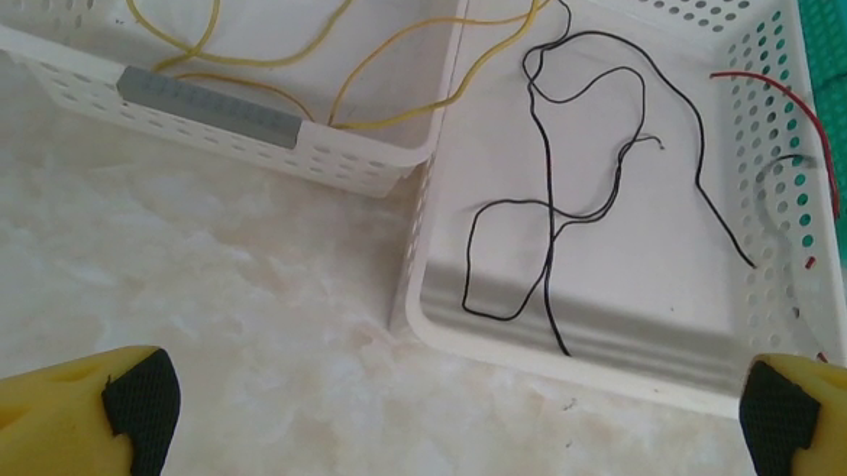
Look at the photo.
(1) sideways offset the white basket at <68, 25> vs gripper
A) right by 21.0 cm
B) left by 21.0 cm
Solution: B)
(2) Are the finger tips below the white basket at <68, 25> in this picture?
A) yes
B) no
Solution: A)
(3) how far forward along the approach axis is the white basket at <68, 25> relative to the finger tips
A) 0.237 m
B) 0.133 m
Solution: A)
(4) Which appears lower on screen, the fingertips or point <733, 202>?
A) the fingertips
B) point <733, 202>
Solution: A)
